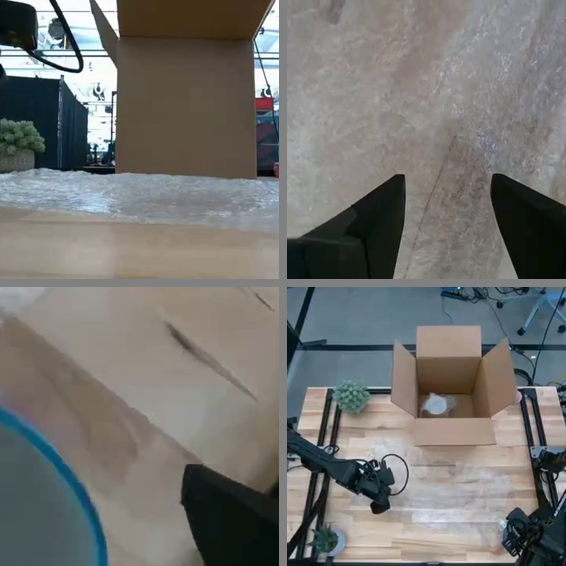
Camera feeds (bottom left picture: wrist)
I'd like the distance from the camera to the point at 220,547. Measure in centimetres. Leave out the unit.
9.4
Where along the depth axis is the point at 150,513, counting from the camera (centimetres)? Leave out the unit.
19.3
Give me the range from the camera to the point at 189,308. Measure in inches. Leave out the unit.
7.0
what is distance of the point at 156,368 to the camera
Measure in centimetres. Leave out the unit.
17.8
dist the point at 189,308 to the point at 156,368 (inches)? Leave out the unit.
1.2
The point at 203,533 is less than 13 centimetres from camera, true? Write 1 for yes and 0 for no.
1
